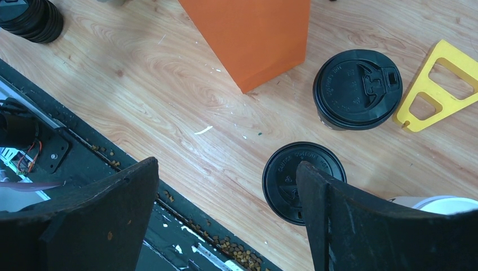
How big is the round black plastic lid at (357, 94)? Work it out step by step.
True size ≈ 8.5 cm
Edge pixels: (357, 49), (357, 129)
Size in the image = 129 - 49 = 80 px
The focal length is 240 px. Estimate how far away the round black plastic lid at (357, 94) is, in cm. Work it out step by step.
Distance from the camera = focal length * true size / size in the image = 240 * 8.5 / 80 = 25.5 cm
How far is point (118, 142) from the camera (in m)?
0.44
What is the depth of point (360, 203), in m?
0.08
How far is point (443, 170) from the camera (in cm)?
32.7
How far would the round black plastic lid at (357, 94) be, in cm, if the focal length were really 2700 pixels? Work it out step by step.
Distance from the camera = focal length * true size / size in the image = 2700 * 8.5 / 80 = 286.9 cm
